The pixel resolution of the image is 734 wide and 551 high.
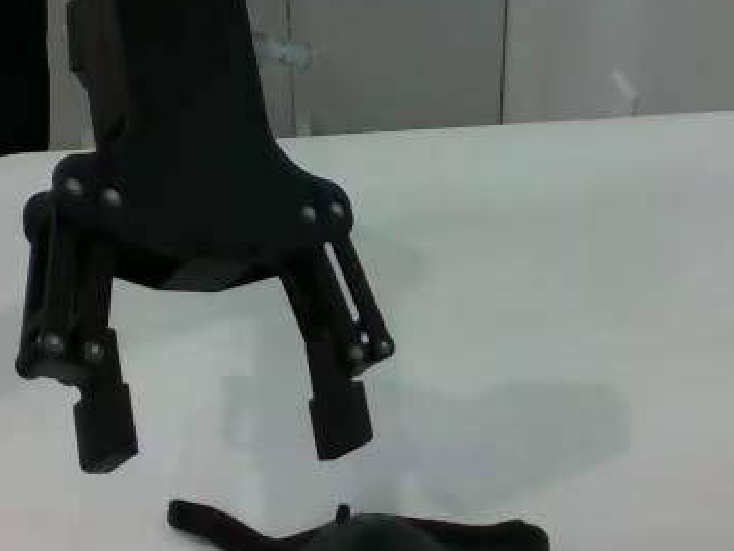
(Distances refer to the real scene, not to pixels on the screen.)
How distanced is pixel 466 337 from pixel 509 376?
0.035 metres

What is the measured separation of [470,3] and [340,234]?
180.2cm

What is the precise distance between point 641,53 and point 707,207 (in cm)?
94.8

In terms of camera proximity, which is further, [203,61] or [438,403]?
[438,403]

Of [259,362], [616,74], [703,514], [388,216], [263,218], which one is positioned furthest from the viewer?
[616,74]

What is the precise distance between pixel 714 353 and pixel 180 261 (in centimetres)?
29.4

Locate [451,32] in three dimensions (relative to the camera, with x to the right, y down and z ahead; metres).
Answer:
(0.142, -0.408, 2.120)

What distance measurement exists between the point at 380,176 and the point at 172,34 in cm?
35.1

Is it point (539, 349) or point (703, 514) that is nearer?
point (703, 514)

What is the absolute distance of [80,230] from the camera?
322 mm

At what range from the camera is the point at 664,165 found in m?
0.704

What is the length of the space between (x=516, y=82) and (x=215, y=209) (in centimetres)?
180.6

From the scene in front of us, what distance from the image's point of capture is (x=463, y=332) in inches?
21.89

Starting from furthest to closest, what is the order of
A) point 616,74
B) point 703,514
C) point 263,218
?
point 616,74
point 703,514
point 263,218

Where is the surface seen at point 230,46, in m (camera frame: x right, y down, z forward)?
(-0.038, -0.064, 0.357)

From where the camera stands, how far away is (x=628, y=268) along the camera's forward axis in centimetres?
60.6

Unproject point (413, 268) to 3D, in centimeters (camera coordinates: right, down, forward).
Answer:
(2.3, -0.4, 60.6)

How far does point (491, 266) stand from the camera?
0.607 metres

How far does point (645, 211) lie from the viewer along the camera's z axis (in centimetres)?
65.8

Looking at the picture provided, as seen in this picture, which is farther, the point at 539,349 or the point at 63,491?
the point at 539,349

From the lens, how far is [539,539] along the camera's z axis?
421mm

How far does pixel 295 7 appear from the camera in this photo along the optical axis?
2002 millimetres

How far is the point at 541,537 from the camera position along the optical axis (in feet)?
1.382
